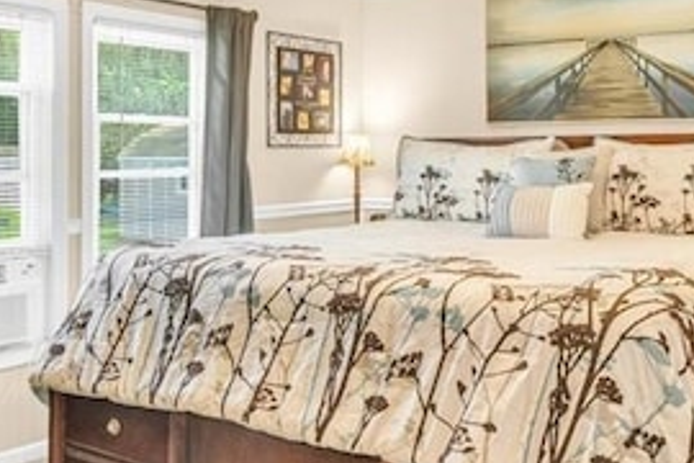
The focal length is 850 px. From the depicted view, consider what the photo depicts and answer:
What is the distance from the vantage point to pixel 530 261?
8.87ft

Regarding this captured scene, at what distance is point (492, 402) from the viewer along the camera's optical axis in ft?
6.57

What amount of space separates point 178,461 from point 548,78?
297 cm

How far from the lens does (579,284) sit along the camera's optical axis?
2.14m

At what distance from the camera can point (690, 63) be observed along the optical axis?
163 inches

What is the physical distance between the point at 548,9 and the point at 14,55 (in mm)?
2727

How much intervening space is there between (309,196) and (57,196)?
1.61 m

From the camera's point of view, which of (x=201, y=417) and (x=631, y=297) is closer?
(x=631, y=297)

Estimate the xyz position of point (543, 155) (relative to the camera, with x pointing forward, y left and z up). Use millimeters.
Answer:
(3860, -919, 355)

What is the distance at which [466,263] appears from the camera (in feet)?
8.56

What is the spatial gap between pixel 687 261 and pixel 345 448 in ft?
4.08

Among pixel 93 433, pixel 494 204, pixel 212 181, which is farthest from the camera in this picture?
pixel 212 181

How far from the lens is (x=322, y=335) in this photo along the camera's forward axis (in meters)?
2.38

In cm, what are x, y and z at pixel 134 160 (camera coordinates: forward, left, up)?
(427, 102, 36)

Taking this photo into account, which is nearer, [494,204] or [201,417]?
[201,417]

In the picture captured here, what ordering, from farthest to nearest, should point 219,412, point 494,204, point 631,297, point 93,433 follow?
point 494,204 → point 93,433 → point 219,412 → point 631,297

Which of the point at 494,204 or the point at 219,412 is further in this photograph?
the point at 494,204

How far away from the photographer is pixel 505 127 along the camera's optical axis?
4875mm

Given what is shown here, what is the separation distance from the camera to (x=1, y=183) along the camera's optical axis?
3798 mm

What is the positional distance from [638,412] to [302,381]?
36.8 inches

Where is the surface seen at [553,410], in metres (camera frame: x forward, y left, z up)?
(1.90, -0.47, -0.40)

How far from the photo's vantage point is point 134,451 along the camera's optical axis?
2.87 meters

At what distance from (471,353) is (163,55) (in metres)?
2.85
